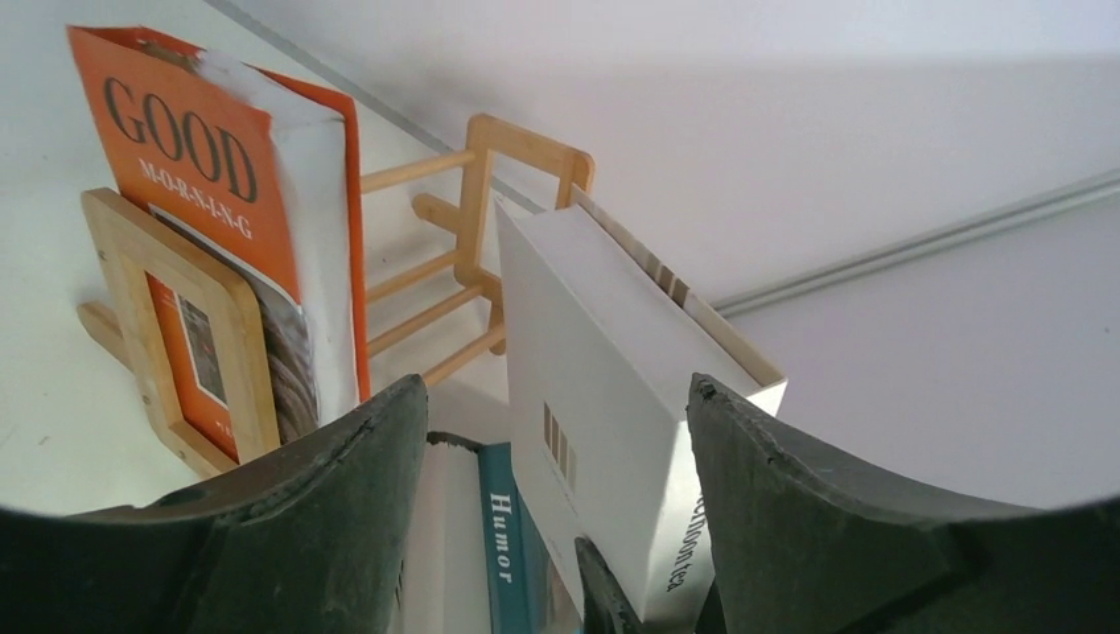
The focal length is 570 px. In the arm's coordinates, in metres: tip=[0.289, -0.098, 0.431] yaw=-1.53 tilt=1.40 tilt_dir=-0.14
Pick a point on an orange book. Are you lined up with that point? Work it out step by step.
Orange book: pixel (227, 138)
Spot straight below the gripper: (151, 516)
Offset right in the image ≈ -0.070 m (measured in the arm's xy plane; from this camera angle, the point appears right of the landing spot)
Offset up in the image ≈ 0.124 m
Image right, in the arm's axes = (cos(yaw), sin(yaw)) = (cos(-1.53), sin(-1.53)) = (0.041, -0.999)
Image up, in the arm's axes = (-sin(yaw), cos(yaw)) = (0.999, 0.041)
Move = offset right × image right + offset up × image up = -0.070 × (0.041, -0.999) + 0.124 × (0.999, 0.041) = (0.121, 0.075) m
New position = tip + move = (0.289, -0.098) + (0.121, 0.075) = (0.410, -0.023) m
Distance to move = √(0.121² + 0.075²) = 0.142 m
Lined up (within 0.02 m)? 0.142 ≥ 0.02, so no
